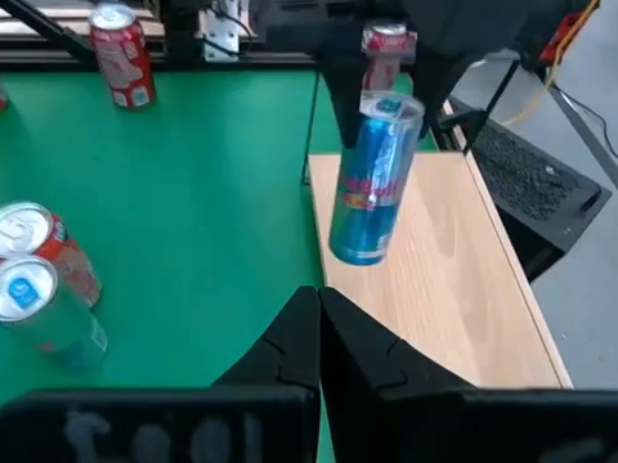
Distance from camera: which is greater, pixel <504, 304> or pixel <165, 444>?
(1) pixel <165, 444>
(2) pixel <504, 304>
(2) pixel <504, 304>
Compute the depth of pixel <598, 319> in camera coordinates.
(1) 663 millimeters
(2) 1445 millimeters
(2) 1445 millimeters
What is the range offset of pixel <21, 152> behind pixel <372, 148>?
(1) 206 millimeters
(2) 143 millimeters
(1) 206 millimeters
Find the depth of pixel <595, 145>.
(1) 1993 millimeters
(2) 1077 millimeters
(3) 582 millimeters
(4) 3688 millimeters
(1) 1993 millimeters
